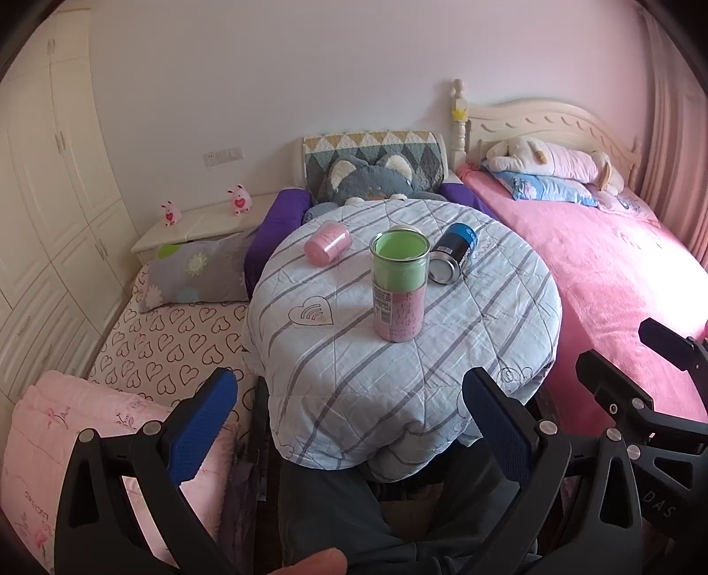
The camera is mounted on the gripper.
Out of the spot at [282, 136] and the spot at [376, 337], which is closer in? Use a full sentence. Between the spot at [282, 136] and the spot at [376, 337], the one that comes first in depth is the spot at [376, 337].
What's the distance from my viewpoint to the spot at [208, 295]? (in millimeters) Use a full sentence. From where the picture was taken, the spot at [208, 295] is about 1067 millimetres away.
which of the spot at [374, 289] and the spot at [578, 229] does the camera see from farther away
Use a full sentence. Of the spot at [374, 289] and the spot at [578, 229], the more distant from the viewpoint is the spot at [578, 229].
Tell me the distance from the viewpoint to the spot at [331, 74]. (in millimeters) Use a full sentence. The depth of the spot at [331, 74] is 1040 millimetres.
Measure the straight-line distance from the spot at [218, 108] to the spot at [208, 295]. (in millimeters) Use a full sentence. As the crow flies, the spot at [218, 108] to the spot at [208, 295] is 1023 millimetres.
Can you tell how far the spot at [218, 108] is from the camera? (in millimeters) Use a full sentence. The image puts the spot at [218, 108] at a depth of 1118 millimetres.
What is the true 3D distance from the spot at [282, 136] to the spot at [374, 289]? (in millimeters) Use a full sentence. Taking depth into account, the spot at [282, 136] and the spot at [374, 289] are 1304 millimetres apart.
